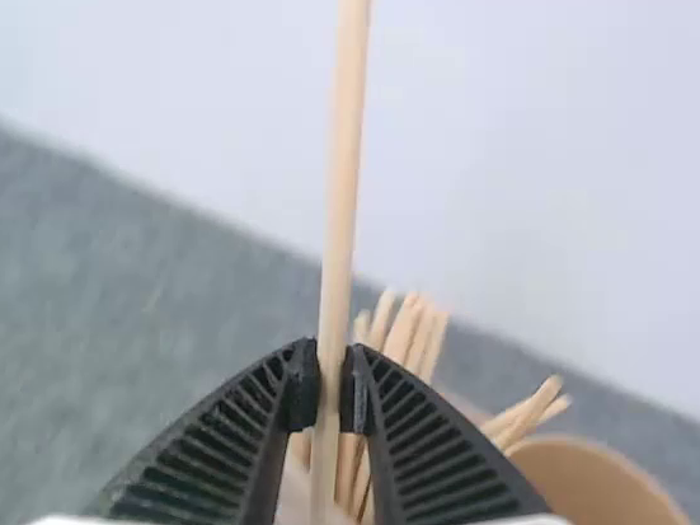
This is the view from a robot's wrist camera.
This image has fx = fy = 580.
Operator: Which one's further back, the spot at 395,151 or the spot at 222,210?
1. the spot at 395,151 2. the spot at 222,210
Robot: 2
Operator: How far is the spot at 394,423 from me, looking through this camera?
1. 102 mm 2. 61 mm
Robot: 1
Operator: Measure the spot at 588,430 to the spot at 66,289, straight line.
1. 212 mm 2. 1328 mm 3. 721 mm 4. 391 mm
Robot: 4
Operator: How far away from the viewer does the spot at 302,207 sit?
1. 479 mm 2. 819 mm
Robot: 1
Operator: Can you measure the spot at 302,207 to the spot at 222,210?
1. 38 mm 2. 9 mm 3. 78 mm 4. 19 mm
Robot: 3
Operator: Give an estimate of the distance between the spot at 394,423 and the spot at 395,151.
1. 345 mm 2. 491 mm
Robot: 1
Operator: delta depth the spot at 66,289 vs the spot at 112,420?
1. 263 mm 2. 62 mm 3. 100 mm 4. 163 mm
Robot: 2
